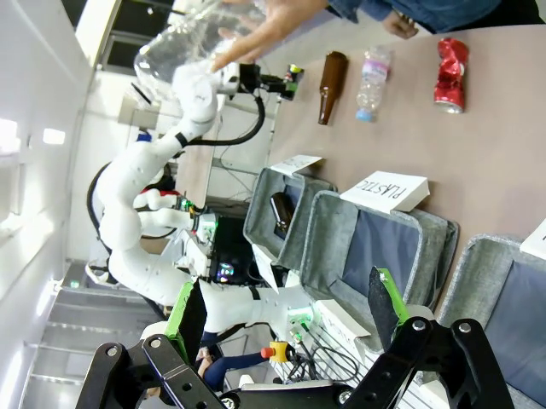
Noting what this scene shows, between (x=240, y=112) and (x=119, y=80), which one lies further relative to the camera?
(x=119, y=80)

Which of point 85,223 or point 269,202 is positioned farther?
point 85,223

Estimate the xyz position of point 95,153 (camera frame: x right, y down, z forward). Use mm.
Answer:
(-3503, -1123, 5412)

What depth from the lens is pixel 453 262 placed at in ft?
1.414

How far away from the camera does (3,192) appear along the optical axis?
7.165ft

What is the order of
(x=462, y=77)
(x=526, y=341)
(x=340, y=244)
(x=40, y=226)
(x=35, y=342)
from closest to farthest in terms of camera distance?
(x=526, y=341)
(x=462, y=77)
(x=340, y=244)
(x=35, y=342)
(x=40, y=226)

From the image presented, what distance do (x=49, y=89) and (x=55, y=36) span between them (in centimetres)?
68.7

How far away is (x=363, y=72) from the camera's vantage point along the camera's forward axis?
1.971ft

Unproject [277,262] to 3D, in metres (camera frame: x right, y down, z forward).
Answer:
(0.010, 0.119, 0.704)

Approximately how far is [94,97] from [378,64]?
6297mm

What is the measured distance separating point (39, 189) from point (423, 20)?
14.518 ft

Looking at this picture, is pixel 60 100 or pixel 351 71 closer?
pixel 351 71

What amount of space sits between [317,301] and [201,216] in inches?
60.47

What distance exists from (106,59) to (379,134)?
21.354ft

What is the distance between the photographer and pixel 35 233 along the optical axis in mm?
3212

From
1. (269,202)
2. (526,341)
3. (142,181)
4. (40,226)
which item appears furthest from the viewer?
(40,226)

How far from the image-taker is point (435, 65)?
48.4 centimetres

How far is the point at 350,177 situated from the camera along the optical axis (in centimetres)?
68.8

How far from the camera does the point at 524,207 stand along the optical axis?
33.1 centimetres

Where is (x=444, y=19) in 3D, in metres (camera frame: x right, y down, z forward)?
(0.360, -0.404, 0.498)

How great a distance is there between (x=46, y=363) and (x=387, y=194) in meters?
4.049

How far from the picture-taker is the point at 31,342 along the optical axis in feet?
8.960

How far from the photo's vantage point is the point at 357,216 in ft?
2.102
